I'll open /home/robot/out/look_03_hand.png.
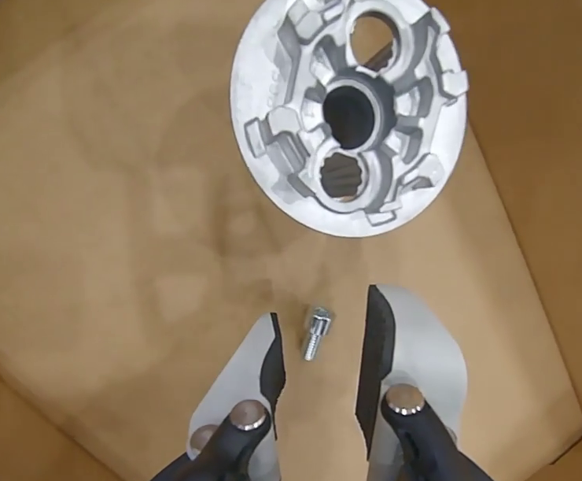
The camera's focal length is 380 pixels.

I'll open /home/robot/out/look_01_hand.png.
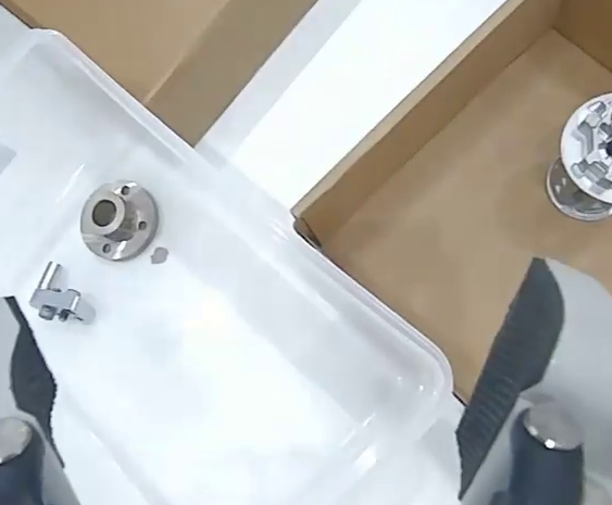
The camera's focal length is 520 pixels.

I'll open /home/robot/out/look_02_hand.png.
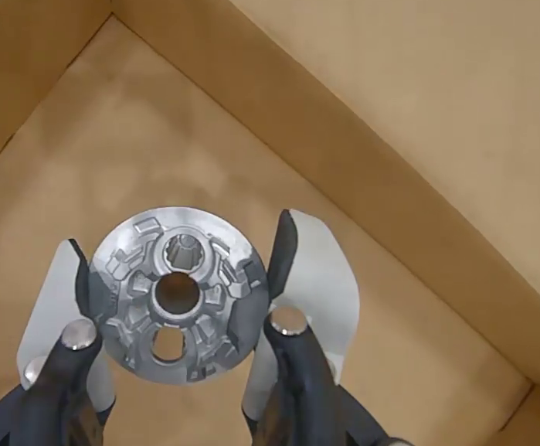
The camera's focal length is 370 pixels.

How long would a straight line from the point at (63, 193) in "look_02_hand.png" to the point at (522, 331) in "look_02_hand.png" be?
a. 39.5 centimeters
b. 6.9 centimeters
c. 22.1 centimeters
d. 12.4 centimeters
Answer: c
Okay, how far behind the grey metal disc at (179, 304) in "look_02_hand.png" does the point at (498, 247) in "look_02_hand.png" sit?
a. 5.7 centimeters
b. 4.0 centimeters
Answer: b
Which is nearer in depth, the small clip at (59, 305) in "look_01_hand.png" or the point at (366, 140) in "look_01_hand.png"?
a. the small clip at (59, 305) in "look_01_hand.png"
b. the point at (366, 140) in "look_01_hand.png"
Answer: b
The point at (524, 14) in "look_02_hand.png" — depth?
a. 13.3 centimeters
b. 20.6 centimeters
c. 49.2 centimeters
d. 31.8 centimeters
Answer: a
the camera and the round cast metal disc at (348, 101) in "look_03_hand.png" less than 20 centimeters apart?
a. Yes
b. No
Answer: a
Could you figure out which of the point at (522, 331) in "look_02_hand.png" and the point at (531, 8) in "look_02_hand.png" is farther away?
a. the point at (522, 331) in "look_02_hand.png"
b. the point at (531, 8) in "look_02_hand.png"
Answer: a
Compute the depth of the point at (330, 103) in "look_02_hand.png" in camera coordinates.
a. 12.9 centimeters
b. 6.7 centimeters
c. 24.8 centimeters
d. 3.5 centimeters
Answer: a
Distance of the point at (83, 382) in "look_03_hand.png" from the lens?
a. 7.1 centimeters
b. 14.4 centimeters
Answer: b
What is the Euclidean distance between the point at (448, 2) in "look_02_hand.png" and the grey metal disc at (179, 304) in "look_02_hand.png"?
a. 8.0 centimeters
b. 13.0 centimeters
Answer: b
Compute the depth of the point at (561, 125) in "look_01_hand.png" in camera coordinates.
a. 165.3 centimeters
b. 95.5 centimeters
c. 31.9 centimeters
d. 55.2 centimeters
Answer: c
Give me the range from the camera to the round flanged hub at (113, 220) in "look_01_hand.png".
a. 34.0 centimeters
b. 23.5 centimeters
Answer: a
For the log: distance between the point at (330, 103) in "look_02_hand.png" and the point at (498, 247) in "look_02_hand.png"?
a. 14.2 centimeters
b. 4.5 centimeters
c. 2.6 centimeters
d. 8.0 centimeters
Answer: d
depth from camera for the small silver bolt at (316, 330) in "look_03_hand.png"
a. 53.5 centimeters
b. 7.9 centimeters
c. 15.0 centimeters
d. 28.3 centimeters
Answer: c
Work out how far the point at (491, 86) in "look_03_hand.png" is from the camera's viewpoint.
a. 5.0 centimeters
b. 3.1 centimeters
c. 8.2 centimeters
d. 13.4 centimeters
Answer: d
